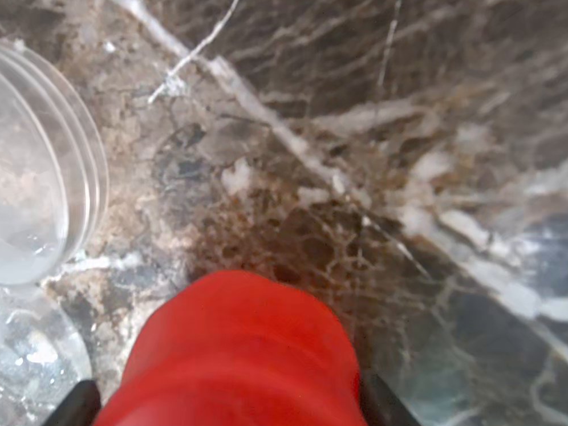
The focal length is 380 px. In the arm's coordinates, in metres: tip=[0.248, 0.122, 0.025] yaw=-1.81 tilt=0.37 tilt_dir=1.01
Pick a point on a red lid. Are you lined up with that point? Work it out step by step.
Red lid: at (235, 404)
Where the gripper would land: (253, 347)
Offset right in the picture ≈ 0.009 m, after correcting for the viewing angle (in raw pixels, the point is left of the landing spot)
Offset up in the picture ≈ 0.024 m, after correcting for the viewing angle (in raw pixels, the point is below the landing spot)
Picture right, in the arm's axes = (cos(yaw), sin(yaw)) = (cos(-1.81), sin(-1.81)) = (-0.237, -0.972)
Picture up, in the arm's axes = (-sin(yaw), cos(yaw)) = (0.972, -0.237)
Move = offset right × picture right + offset up × picture up = 0.009 × (-0.237, -0.972) + 0.024 × (0.972, -0.237) = (0.021, -0.014) m
Goal = tip + move = (0.248, 0.122) + (0.021, -0.014) = (0.269, 0.108) m
Distance to move = √(0.021² + (-0.014)²) = 0.025 m
Lined up (within 0.02 m)? 0.025 ≥ 0.02, so no
